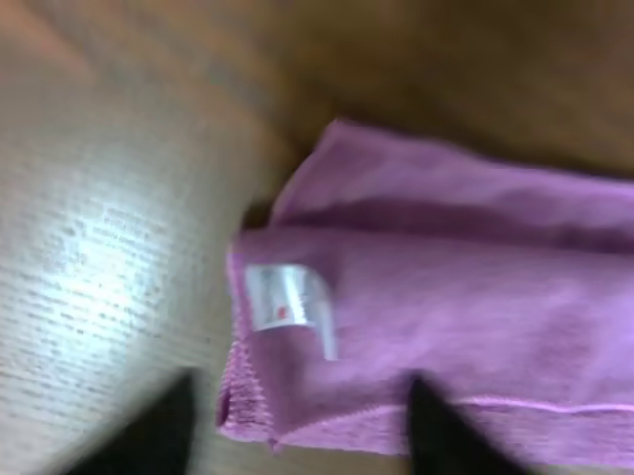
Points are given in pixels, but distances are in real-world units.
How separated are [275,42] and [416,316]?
0.101 metres

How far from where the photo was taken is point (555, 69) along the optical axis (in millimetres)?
149

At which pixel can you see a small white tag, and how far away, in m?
[293, 297], 0.135 m

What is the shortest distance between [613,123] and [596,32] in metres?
0.033

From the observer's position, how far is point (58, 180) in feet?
0.447

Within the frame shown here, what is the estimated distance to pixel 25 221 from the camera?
0.455 ft

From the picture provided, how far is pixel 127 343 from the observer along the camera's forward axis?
0.158m

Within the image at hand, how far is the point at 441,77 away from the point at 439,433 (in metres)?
0.117

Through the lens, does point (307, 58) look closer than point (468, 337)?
Yes

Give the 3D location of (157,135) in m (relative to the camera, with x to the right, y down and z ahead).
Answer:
(-0.052, -0.033, 0.136)

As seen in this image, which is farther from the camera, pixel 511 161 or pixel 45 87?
pixel 511 161

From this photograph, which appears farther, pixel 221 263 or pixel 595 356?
pixel 595 356

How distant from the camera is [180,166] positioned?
0.462 feet

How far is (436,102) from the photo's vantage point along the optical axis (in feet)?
0.482

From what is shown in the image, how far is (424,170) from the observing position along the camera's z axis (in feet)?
0.502

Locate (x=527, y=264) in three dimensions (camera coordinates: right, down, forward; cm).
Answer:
(7.4, 1.0, 15.4)

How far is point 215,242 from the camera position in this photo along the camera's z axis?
15.1cm

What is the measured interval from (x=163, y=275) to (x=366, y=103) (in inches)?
3.65
